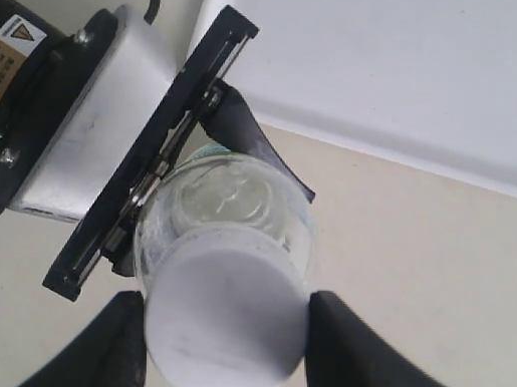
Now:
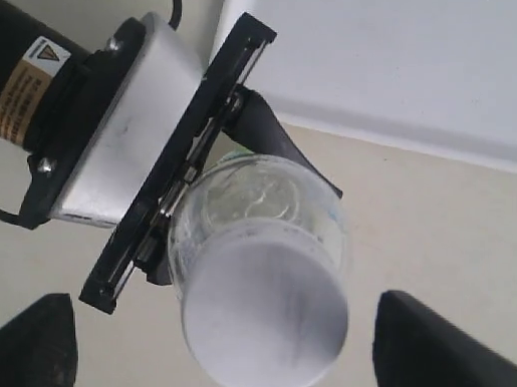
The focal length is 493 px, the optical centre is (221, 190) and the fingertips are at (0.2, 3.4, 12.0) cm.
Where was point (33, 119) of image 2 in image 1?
[3, 100]
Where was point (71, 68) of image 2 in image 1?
[45, 51]
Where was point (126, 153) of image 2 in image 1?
[93, 149]
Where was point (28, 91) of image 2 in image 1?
out of view
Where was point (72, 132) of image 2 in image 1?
[37, 123]
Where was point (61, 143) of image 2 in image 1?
[26, 134]
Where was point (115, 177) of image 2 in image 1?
[80, 173]
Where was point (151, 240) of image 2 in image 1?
[119, 230]
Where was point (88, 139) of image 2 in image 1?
[53, 134]
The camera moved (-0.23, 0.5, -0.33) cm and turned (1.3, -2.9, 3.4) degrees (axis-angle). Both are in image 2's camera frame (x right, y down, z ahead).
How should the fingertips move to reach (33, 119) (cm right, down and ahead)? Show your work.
Match in image 1: (3, 100)
Lens distortion: small
With the camera's turn undone = (3, 100) rotated by (-1.3, 2.9, -3.4) degrees = (28, 125)
Shift in y = 125 - 119 = 6 px, too small to triangulate
Depth by eye ~ 22.1 cm
Right of the camera = (x - centre x) * depth / focal length = (33 - 221) * 22.1 / 493 = -8.4 cm
Down from the camera = (y - centre y) * depth / focal length = (119 - 190) * 22.1 / 493 = -3.2 cm
From the fingertips = (right, down, depth) - fingertips = (-8.4, -3.2, 22.1) - (0.2, 3.4, 12.0) = (-8.6, -6.6, 10.1) cm
Would the fingertips close on that exact spot? no
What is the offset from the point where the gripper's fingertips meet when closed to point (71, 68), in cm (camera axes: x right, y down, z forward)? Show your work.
Match in image 1: (45, 51)
Lens distortion: small
With the camera's turn undone = (45, 51) rotated by (-1.3, 2.9, -3.4) degrees = (66, 75)
Shift in y = 75 - 68 = 7 px, too small to triangulate
Depth by eye ~ 22.5 cm
Right of the camera = (x - centre x) * depth / focal length = (71 - 221) * 22.5 / 493 = -6.8 cm
Down from the camera = (y - centre y) * depth / focal length = (68 - 190) * 22.5 / 493 = -5.6 cm
From the fingertips = (right, down, depth) - fingertips = (-6.8, -5.6, 22.5) - (0.2, 3.4, 12.0) = (-7.0, -9.0, 10.5) cm
Would the fingertips close on that exact spot? no
